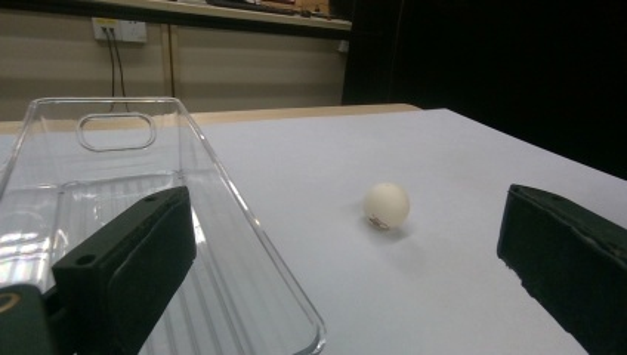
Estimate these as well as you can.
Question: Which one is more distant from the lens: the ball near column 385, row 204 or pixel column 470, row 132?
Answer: Pixel column 470, row 132

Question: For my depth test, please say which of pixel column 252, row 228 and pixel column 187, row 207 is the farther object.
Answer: Pixel column 252, row 228

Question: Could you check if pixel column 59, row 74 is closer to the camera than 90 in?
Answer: Yep

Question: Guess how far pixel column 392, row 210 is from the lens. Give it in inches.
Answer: Around 10.1 in

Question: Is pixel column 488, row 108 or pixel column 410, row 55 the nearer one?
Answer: Pixel column 488, row 108

